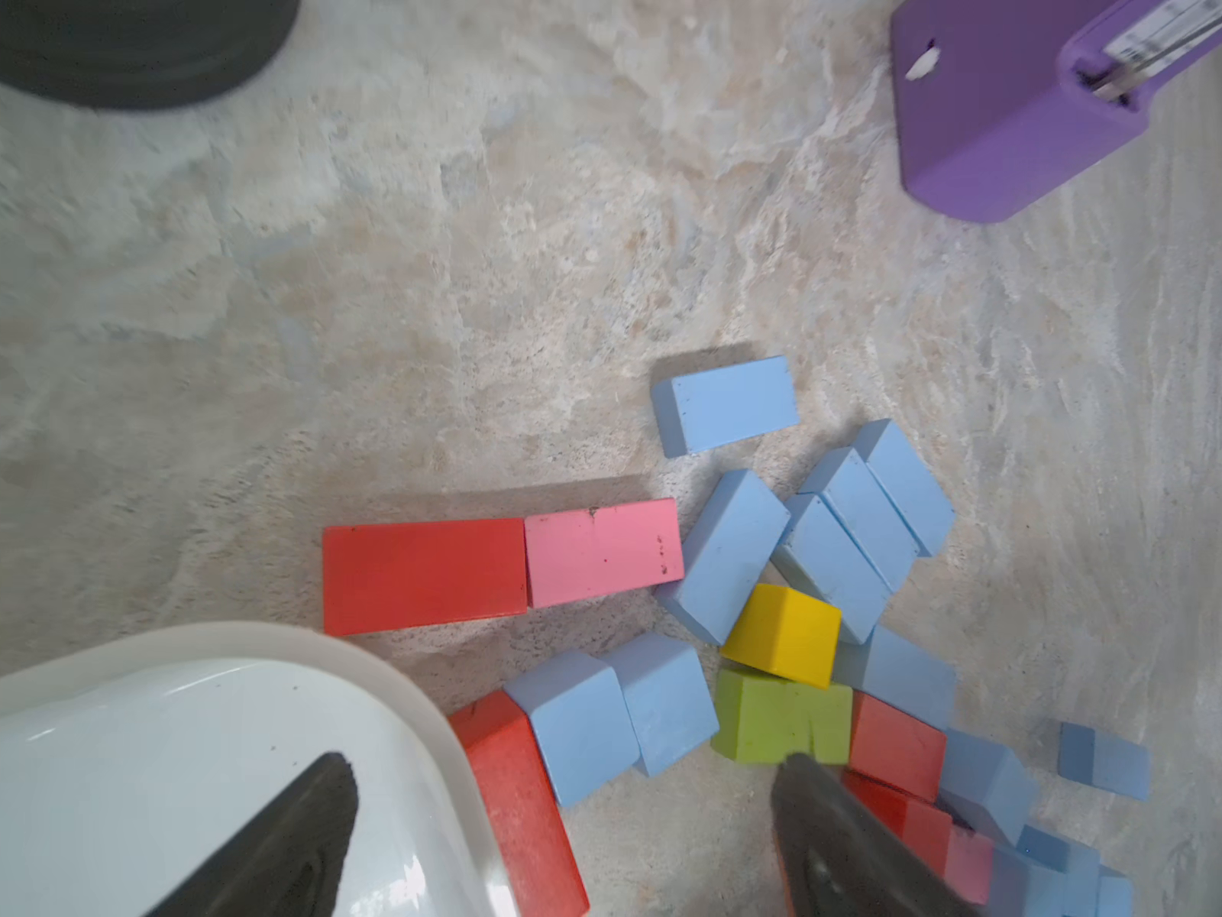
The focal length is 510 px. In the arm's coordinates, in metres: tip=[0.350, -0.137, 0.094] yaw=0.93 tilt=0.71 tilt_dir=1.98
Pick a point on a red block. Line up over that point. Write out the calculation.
Red block: pixel (493, 727)
Going straight down, the gripper lands at: (473, 680)
Gap right in the picture ≈ 0.001 m
Gap up in the picture ≈ -0.008 m
Picture right, in the arm's axes = (cos(yaw), sin(yaw)) = (cos(0.93), sin(0.93)) = (0.598, 0.802)
Picture up, in the arm's axes = (-sin(yaw), cos(yaw)) = (-0.802, 0.598)
Move = gap right × picture right + gap up × picture up = 0.001 × (0.598, 0.802) + (-0.008) × (-0.802, 0.598) = (0.007, -0.004) m
Target = tip + move = (0.350, -0.137) + (0.007, -0.004) = (0.357, -0.141) m
Distance to move = √(0.007² + (-0.004)²) = 0.008 m
Already lined up (within 0.02 m)? 0.008 < 0.02, so yes
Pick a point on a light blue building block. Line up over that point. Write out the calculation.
Light blue building block: pixel (732, 539)
Going straight down, the gripper lands at: (473, 680)
Gap right in the picture ≈ 0.094 m
Gap up in the picture ≈ 0.043 m
Picture right, in the arm's axes = (cos(yaw), sin(yaw)) = (cos(0.93), sin(0.93)) = (0.598, 0.802)
Picture up, in the arm's axes = (-sin(yaw), cos(yaw)) = (-0.802, 0.598)
Move = gap right × picture right + gap up × picture up = 0.094 × (0.598, 0.802) + 0.043 × (-0.802, 0.598) = (0.022, 0.101) m
Target = tip + move = (0.350, -0.137) + (0.022, 0.101) = (0.372, -0.036) m
Distance to move = √(0.022² + 0.101²) = 0.103 m
Already lined up (within 0.02 m)? 0.103 ≥ 0.02, so no
